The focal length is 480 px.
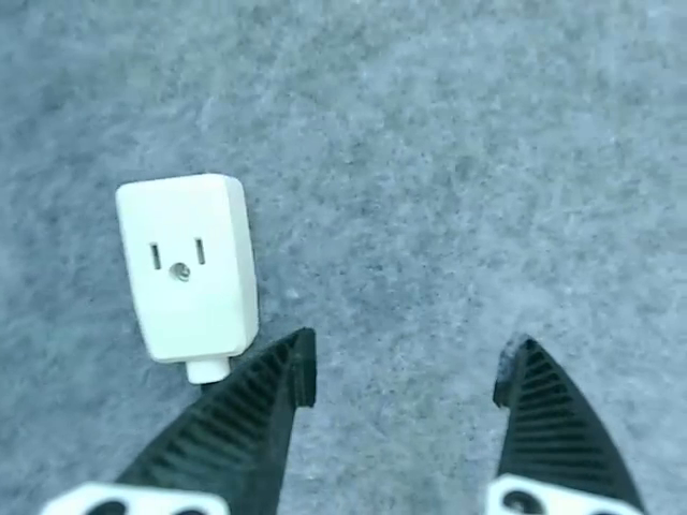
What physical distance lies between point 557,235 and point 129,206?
0.12 meters

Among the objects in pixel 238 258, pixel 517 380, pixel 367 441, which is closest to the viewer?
pixel 517 380

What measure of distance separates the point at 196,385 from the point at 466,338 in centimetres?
8.3

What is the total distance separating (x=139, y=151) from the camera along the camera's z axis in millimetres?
143

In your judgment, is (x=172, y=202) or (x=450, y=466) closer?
(x=172, y=202)

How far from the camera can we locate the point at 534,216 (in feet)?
0.46

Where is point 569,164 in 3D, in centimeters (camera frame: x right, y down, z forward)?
(6.1, -2.7, 13.9)

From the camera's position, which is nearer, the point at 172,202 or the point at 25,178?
the point at 172,202

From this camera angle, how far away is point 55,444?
15.2 centimetres

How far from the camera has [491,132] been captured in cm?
13.9

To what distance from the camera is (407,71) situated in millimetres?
138

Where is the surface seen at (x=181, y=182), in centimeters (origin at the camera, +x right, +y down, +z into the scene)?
(-4.4, -1.9, 12.4)

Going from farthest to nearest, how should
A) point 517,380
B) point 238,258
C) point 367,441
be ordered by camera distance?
1. point 367,441
2. point 238,258
3. point 517,380

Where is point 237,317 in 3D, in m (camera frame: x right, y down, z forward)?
(-0.031, 0.016, 0.128)

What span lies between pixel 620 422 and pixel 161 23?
17.9cm

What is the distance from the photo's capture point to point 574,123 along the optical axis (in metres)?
0.14

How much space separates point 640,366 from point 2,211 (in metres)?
0.20

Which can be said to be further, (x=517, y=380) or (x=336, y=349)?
(x=336, y=349)

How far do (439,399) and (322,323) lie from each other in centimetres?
4.3

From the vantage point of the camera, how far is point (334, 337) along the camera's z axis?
0.480 ft

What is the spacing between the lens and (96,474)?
0.502 ft

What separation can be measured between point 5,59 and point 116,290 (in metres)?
0.07

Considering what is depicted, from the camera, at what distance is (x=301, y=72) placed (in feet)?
0.46
